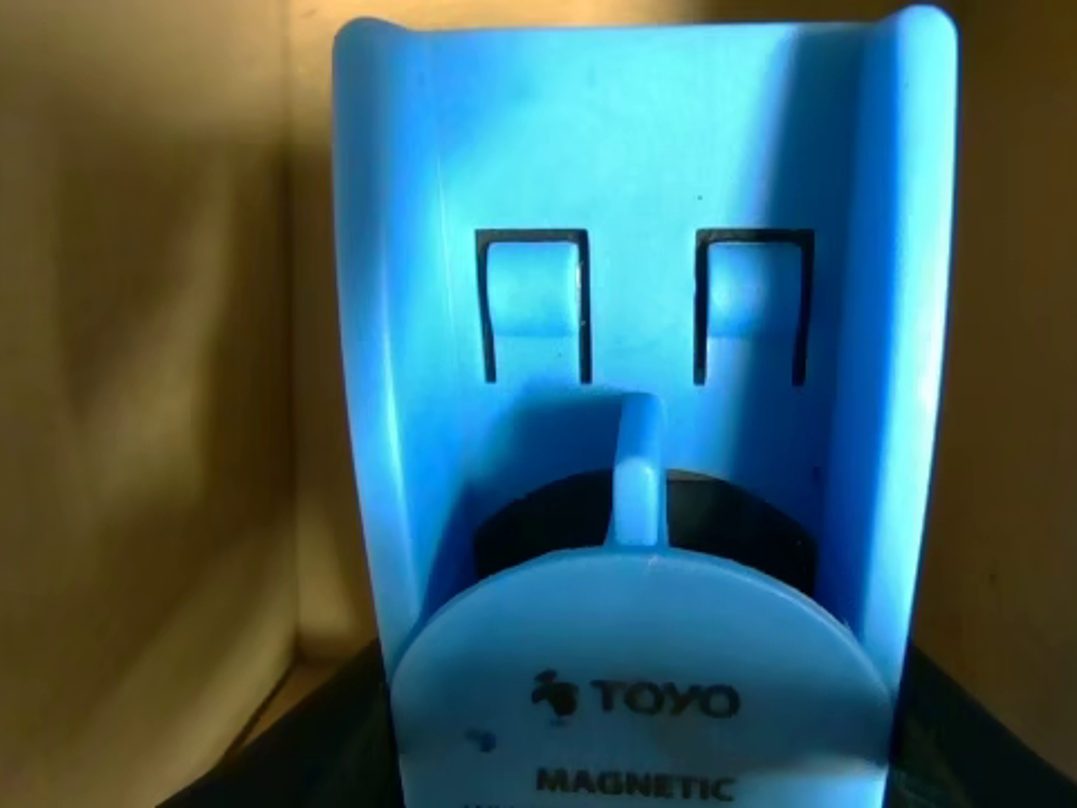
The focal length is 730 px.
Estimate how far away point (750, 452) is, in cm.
7.8
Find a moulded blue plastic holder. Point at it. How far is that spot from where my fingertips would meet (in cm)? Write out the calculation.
Where the fingertips would meet: at (619, 663), depth ≈ 9.5 cm
Moulded blue plastic holder: at (645, 200), depth ≈ 7.2 cm
Ahead = object depth − fingertip depth = 7.2 − 9.5 = -2.3 cm
Right of the fingertips ≈ 0.3 cm
Down from the fingertips ≈ -5.4 cm
Straight-line distance = √(ahead² + right² + down²) = √((-2.3)² + 0.3² + (-5.4)²) = 5.9 cm
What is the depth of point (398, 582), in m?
0.072
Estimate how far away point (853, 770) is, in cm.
7.1
